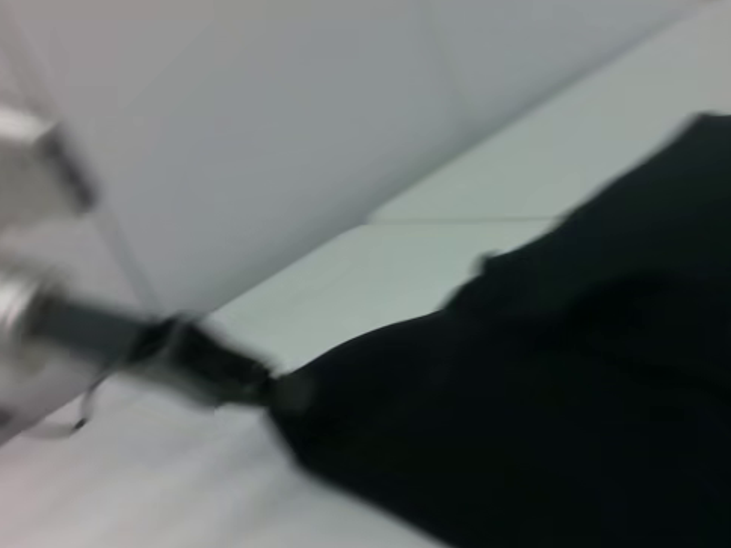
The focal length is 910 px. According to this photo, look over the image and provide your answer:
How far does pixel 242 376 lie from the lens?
1.582 ft

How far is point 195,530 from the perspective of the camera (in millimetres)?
478

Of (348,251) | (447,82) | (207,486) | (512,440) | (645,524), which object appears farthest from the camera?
(447,82)

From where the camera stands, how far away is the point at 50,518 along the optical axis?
1.901 feet

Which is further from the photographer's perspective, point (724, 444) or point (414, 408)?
point (414, 408)

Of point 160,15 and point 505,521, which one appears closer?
point 505,521

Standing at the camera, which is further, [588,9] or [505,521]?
[588,9]

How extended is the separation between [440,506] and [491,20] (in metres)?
0.739

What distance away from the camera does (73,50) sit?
0.817 meters

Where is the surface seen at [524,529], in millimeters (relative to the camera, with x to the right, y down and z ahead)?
(62, 99, 351)

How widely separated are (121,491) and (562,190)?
0.395 m

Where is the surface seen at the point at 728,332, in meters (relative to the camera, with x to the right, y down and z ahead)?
(0.167, 0.027, 0.414)

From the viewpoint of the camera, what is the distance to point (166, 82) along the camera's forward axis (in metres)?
0.858

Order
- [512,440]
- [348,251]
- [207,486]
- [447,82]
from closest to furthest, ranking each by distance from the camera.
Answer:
[512,440]
[207,486]
[348,251]
[447,82]

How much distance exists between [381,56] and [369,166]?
114 mm

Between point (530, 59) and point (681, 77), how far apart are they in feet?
0.672

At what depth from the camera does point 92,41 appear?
2.701 feet

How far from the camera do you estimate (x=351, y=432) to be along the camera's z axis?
481 millimetres

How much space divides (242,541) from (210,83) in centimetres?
53.8

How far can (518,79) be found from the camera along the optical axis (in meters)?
1.043

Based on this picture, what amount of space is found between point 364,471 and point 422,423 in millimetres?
39

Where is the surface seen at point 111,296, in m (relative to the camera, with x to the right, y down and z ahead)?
(-0.233, 0.021, 0.858)

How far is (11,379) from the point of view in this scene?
817mm
